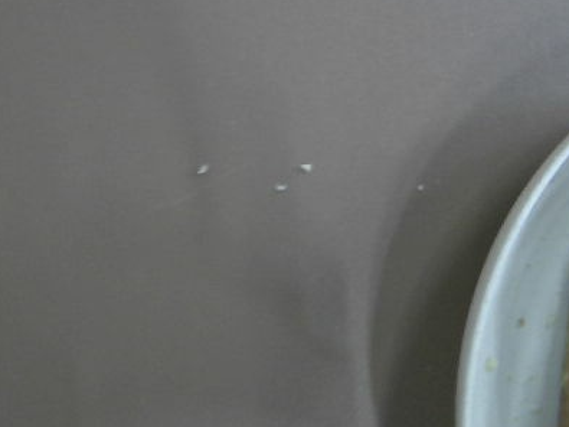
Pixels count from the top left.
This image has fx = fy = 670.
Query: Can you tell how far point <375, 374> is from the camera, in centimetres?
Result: 19 cm.
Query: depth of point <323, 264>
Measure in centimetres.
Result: 18 cm.
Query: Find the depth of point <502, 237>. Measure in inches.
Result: 7 in.
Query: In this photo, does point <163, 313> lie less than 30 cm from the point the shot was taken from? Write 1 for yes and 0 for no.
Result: 1
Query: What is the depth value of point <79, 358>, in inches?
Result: 7 in.
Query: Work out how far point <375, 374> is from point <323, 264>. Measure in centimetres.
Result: 3 cm.
